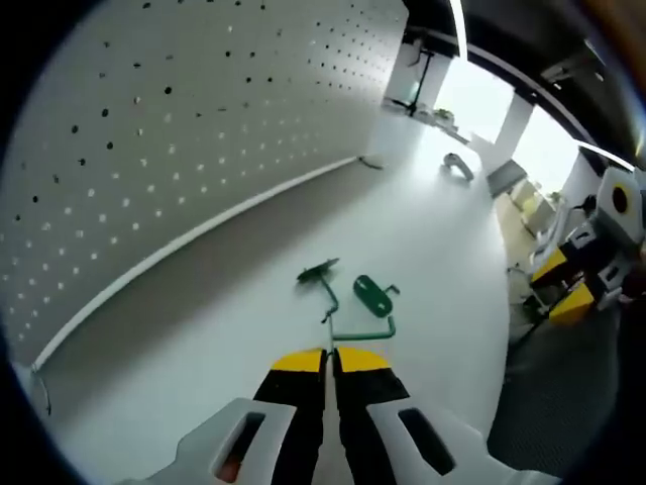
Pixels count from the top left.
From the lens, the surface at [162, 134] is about 0.111 metres away.
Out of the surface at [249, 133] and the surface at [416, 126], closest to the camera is the surface at [249, 133].
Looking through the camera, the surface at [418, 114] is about 2.507 metres away.
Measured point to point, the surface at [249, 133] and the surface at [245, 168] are 0.040 metres apart.
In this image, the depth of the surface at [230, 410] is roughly 0.048 metres.
